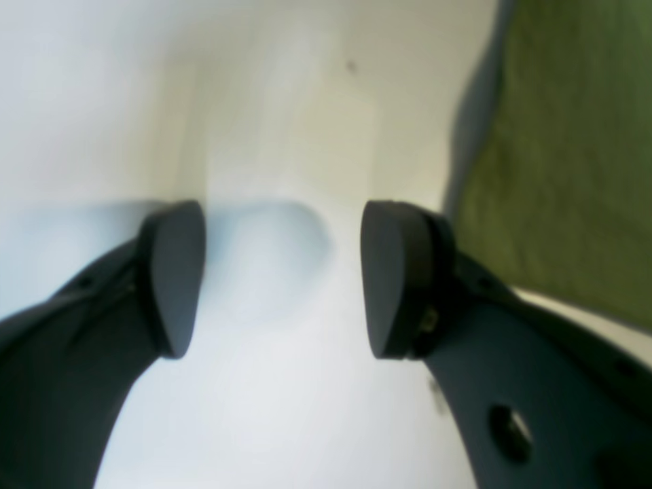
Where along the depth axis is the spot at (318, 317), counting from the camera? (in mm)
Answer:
126 millimetres.
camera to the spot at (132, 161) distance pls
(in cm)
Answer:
11.1 centimetres.
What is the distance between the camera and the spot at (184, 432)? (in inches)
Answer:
4.6 inches.
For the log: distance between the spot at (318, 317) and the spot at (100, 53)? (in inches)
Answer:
4.3 inches.
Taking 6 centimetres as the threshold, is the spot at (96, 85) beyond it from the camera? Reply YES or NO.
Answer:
YES.
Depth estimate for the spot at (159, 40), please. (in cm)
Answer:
11.3 centimetres.
